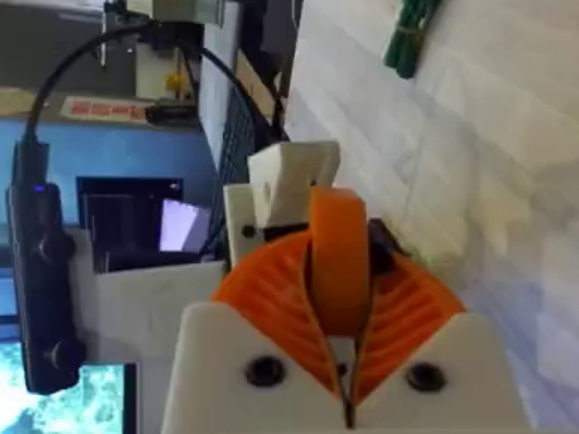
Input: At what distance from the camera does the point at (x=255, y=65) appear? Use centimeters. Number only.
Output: 180.8
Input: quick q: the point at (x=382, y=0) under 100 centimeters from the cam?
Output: yep
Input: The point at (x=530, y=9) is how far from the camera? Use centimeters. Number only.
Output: 36.0
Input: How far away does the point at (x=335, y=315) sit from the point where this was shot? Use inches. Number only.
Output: 6.9
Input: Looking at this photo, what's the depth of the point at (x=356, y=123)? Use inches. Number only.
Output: 26.1
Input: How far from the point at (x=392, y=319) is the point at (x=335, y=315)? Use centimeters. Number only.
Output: 2.0
